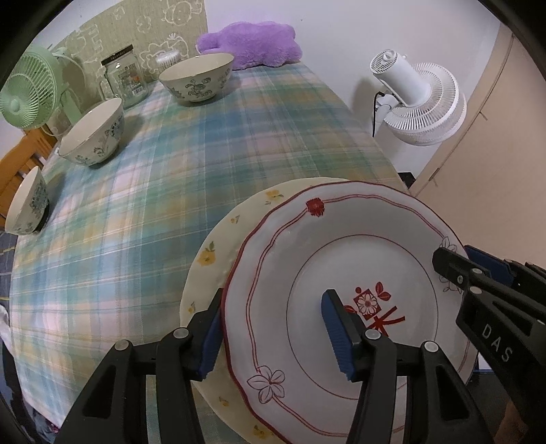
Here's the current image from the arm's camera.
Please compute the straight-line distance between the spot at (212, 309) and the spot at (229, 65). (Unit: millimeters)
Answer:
317 mm.
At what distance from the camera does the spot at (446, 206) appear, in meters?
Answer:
0.836 m.
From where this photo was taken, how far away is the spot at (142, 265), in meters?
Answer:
0.170 m.
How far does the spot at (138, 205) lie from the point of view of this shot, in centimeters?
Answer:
19.7 cm.
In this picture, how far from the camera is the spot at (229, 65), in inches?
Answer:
8.9 in.
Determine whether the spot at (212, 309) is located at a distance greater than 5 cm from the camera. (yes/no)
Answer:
Yes.
